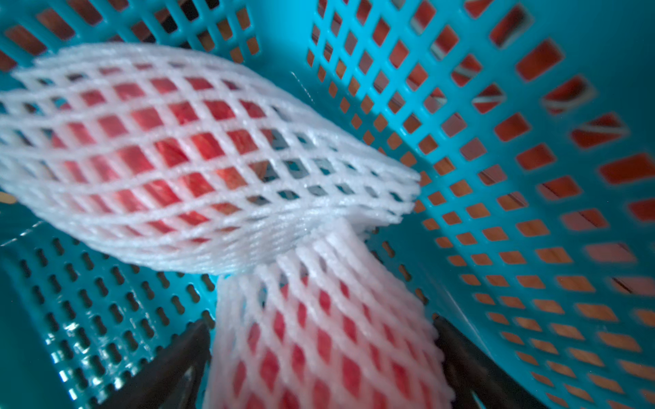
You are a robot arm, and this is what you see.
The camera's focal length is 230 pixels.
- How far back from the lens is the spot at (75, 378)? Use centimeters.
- Its depth is about 11.6 cm.
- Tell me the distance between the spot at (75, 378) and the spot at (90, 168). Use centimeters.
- Around 12.2 cm.
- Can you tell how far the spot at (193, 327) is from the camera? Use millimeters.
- The spot at (193, 327) sits about 87 mm away.
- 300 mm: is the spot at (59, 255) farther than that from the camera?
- no
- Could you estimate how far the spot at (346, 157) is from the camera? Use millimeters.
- 78 mm or so.
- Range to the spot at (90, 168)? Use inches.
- Approximately 2.5 in.
